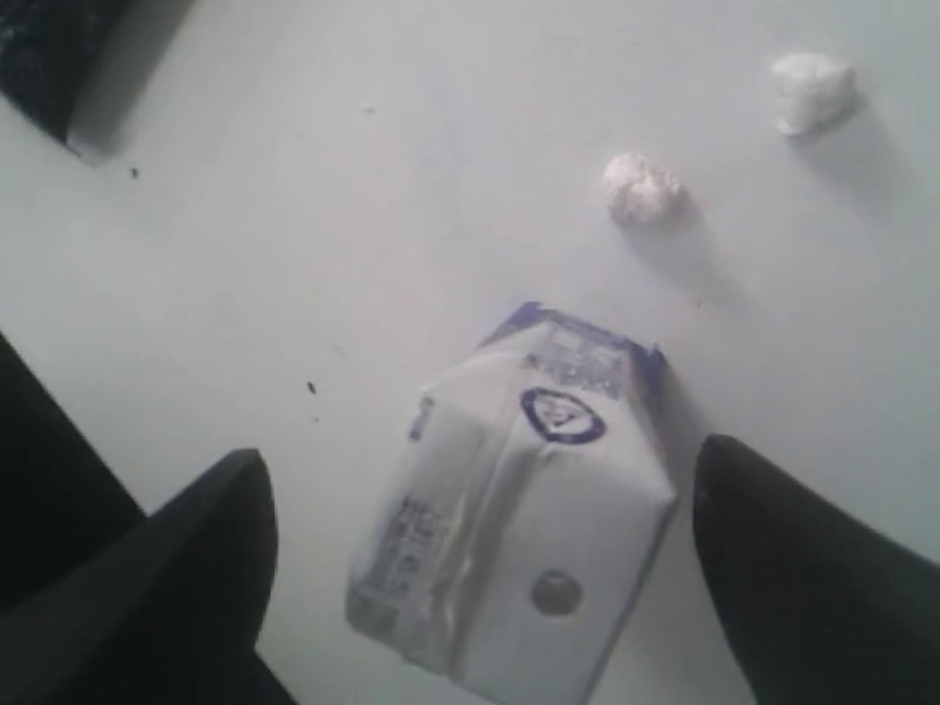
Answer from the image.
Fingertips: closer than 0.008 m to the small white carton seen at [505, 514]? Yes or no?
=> no
